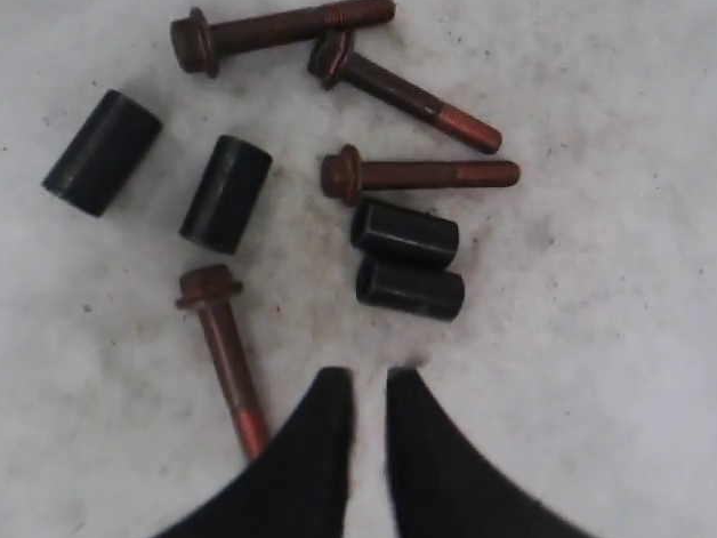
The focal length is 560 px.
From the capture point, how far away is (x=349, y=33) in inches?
6.74

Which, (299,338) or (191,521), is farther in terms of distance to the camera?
(299,338)

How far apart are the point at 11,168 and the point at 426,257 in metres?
0.119

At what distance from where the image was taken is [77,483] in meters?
0.160

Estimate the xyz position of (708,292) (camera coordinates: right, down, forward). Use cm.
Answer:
(13.6, 0.9, 22.2)

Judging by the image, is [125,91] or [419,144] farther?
[419,144]

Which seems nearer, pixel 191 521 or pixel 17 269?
pixel 191 521

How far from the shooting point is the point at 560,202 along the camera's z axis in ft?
0.666

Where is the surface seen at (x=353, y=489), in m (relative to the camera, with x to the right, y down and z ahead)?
(-0.002, 0.070, 0.183)

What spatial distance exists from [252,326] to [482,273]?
0.079 m

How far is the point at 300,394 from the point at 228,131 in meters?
0.099

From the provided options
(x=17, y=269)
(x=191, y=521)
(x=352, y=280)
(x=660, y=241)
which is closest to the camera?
(x=191, y=521)

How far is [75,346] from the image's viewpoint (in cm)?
15.8

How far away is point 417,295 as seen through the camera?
0.560 ft

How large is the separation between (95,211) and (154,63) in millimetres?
49

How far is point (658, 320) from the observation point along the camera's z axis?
215 millimetres

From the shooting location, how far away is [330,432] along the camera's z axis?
0.335 ft

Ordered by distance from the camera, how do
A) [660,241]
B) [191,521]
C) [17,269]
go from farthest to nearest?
1. [660,241]
2. [17,269]
3. [191,521]

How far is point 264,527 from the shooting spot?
0.208 ft

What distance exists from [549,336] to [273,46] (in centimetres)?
13.5

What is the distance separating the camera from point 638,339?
0.698 feet

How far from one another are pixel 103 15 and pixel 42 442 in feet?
0.396

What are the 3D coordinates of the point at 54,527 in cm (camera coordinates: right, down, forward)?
(-8.3, 7.0, 15.9)
